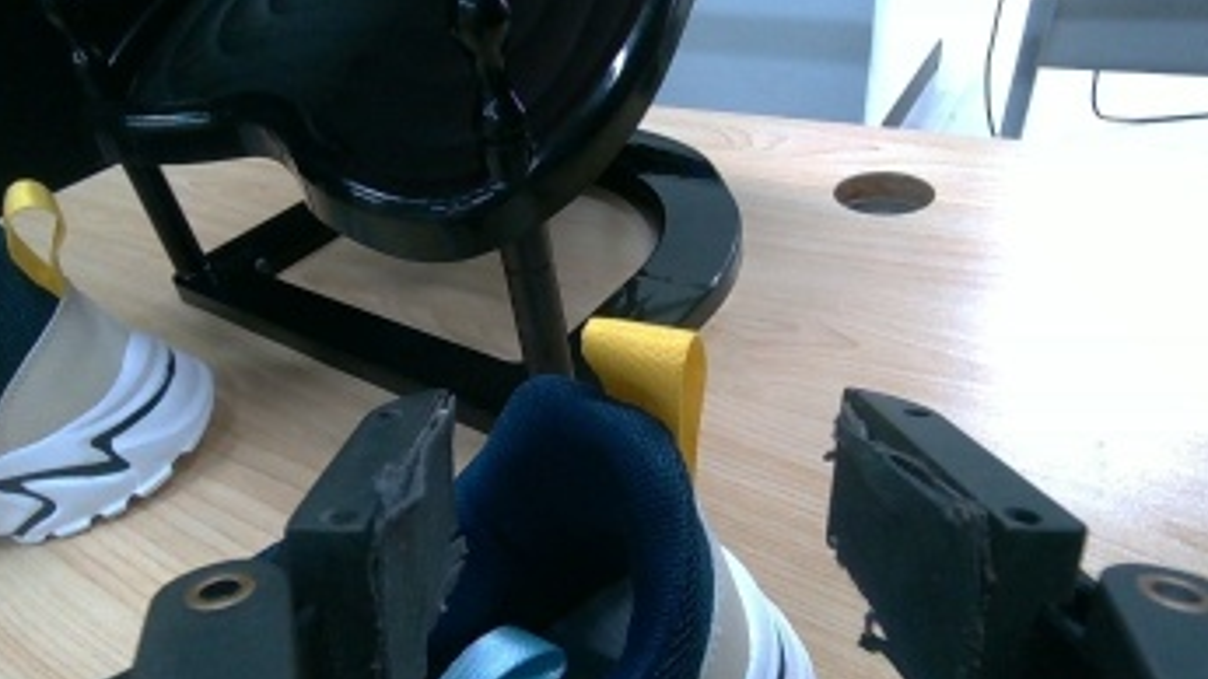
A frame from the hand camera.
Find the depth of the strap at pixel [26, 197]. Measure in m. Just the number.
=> 0.247
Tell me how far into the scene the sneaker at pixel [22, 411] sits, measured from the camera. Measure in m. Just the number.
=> 0.257
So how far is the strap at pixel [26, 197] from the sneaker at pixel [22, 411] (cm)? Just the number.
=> 7.1
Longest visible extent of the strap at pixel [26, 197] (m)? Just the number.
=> 0.032
